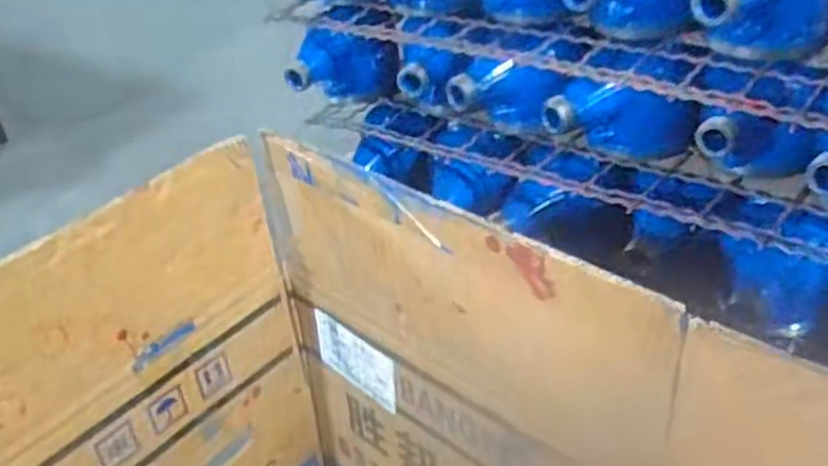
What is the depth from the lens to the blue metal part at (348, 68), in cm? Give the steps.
Edge pixels: (289, 69), (394, 91)
Real size across the view: about 9.5 cm
Apparent size = sqrt((394 - 289)^2 + (91 - 69)^2) = 107 px
Focal length: about 780 px
Distance = focal length * real size / apparent size = 780 * 9.5 / 107 = 69.3 cm
